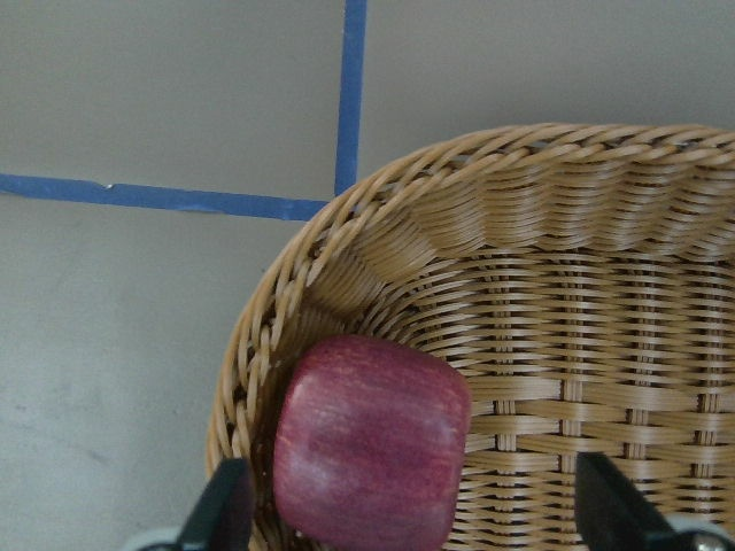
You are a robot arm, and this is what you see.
<question>I'd like the distance from the camera to point (306, 99). (in cm)</question>
<answer>~26.3 cm</answer>
<question>Find the distance between point (295, 331) and the camera. (in cm)</question>
<answer>~19.5 cm</answer>
<question>Which is further off, point (354, 369) or point (62, 487)?</question>
<answer>point (62, 487)</answer>
